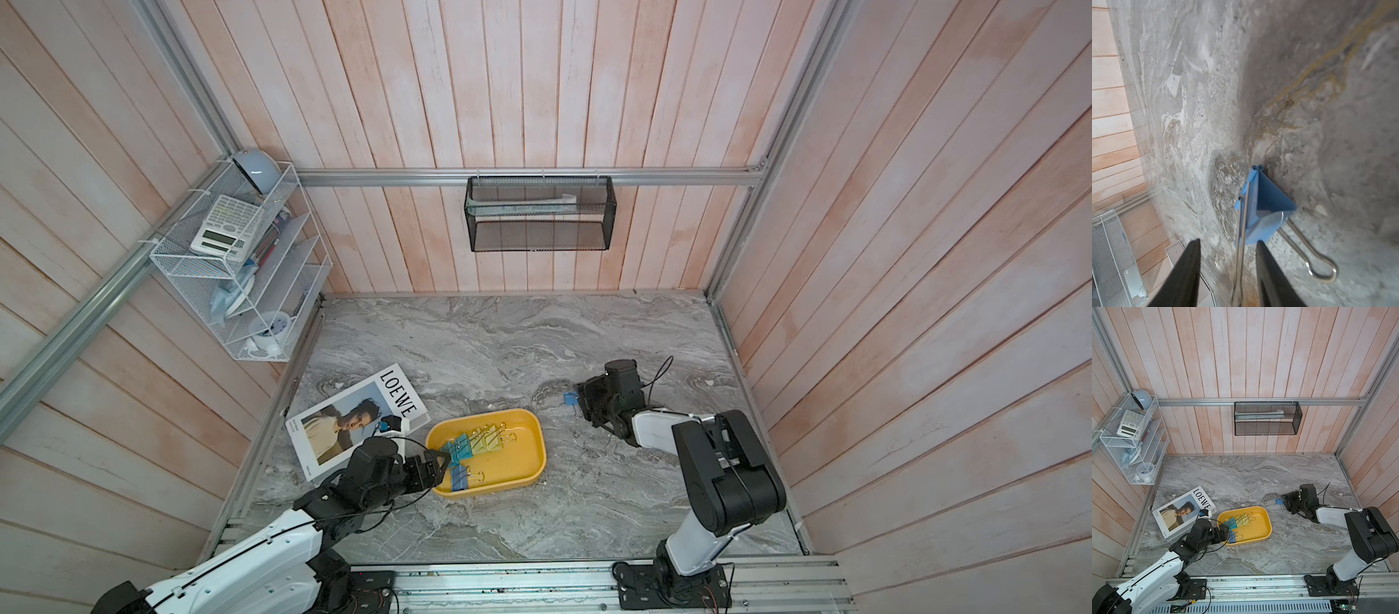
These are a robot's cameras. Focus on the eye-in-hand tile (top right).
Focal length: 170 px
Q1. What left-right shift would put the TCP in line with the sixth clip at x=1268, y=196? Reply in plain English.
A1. Estimate: 23 mm to the right.

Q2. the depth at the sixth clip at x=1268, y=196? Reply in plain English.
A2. It's about 100 mm away.

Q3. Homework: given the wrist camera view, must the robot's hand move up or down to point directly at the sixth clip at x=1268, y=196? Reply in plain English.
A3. Up, as the camera sees it.

